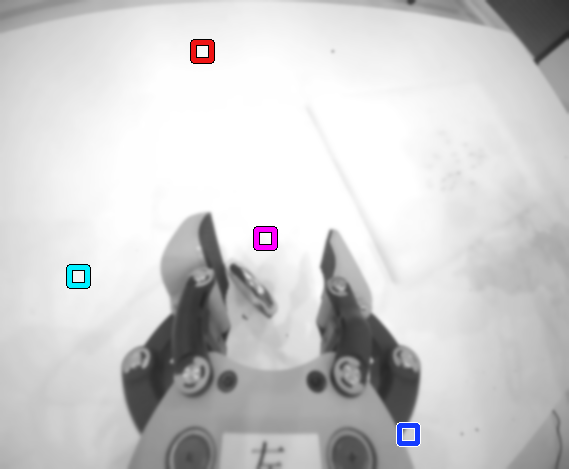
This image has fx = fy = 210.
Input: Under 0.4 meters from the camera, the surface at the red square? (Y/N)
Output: Y
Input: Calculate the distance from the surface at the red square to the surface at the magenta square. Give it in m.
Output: About 0.202 meters apart.
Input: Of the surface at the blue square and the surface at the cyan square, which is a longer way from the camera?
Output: That would be the surface at the blue square.
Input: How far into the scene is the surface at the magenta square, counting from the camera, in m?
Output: 0.176 meters or so.
